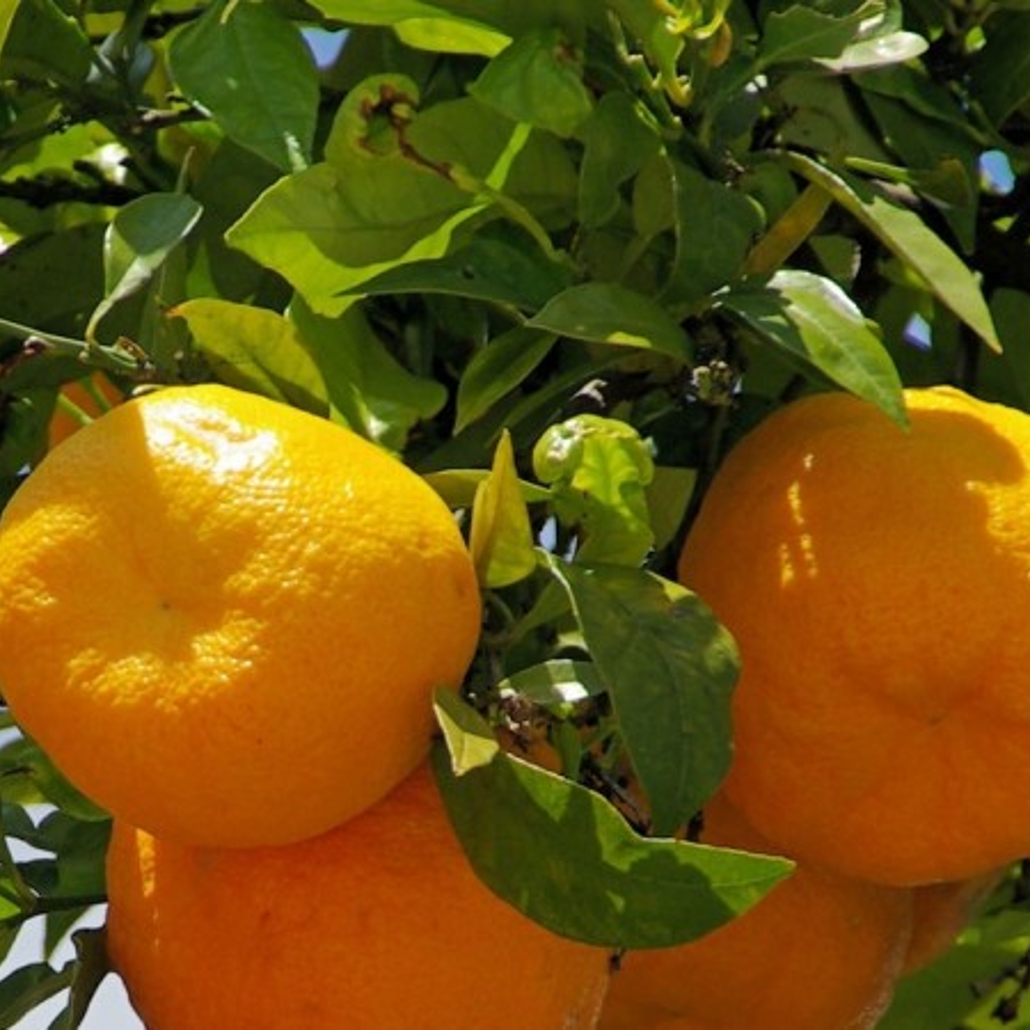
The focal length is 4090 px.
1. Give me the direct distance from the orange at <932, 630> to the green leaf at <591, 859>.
I get 7.5 centimetres.
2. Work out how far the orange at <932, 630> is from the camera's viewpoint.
Looks like 62.5 centimetres.
